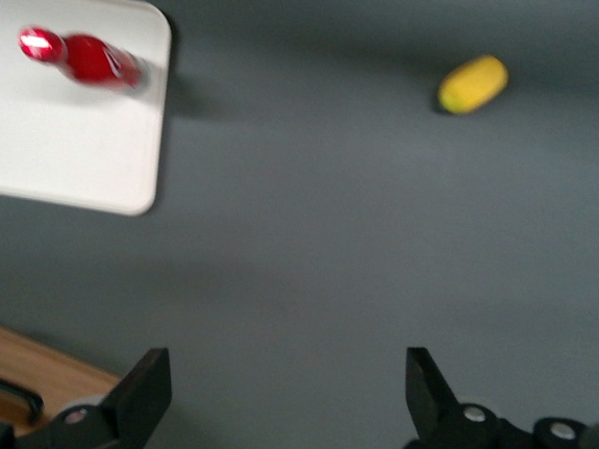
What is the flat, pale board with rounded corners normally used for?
It looks like a tray or board, normally used for holding or carrying things.
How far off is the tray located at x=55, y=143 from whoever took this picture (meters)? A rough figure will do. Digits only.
0.53
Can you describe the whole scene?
A gray surface is seen from above, with a white tray-like board in the upper left that has a small red bottle-shaped object lying on it. A small yellow oblong object sits by itself toward the upper right. Two black gripper fingers reach in from the bottom, and part of a wooden item with a black handle shows in the lower left.
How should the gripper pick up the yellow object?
Close the fingers gently across its narrow sides, since its rounded shape could roll or slip.
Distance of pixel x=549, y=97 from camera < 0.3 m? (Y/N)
N
